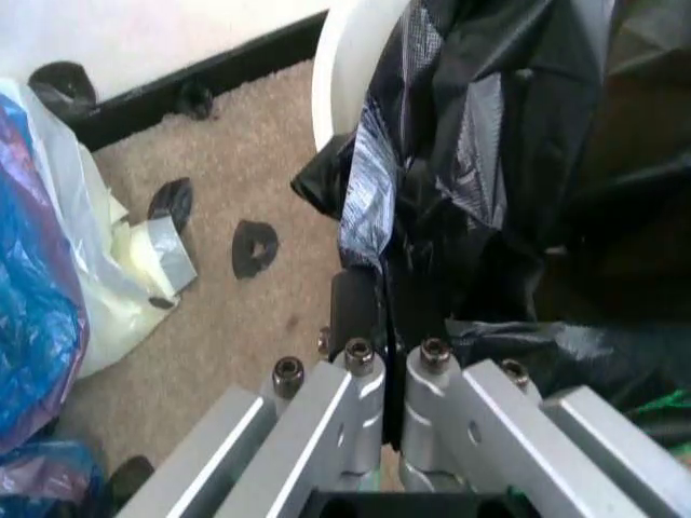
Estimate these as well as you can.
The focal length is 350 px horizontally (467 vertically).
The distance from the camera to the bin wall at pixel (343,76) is twenty-four centimetres.
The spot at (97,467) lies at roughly thirty-eight centimetres from the camera.
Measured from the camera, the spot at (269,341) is forty-two centimetres away.
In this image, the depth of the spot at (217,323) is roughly forty-three centimetres.
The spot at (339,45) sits twenty-three centimetres from the camera.
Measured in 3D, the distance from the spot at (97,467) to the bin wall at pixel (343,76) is forty centimetres.
